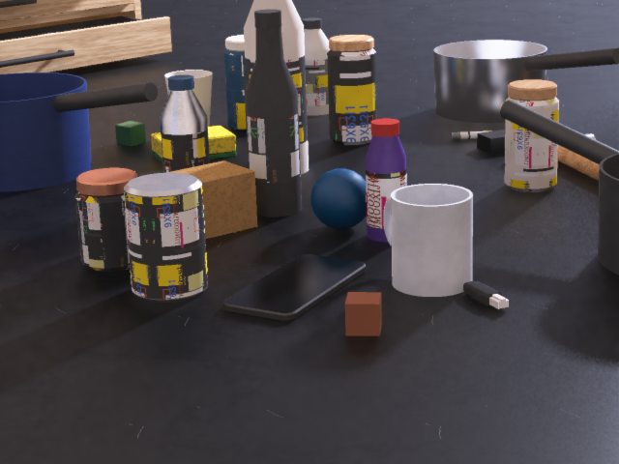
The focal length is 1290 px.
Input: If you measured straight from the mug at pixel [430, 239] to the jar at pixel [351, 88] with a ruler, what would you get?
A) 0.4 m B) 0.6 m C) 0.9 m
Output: B)
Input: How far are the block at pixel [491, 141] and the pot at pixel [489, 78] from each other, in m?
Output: 0.2 m.
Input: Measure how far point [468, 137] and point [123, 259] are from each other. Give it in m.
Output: 0.7 m.
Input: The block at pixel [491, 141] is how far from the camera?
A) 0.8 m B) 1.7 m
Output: B)
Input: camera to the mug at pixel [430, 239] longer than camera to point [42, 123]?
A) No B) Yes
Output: A)
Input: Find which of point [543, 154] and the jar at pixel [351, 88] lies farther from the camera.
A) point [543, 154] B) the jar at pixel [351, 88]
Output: B)
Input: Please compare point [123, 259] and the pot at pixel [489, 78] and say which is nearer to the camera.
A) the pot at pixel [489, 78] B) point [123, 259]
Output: B)
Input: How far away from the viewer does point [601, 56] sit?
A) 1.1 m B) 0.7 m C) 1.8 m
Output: C)
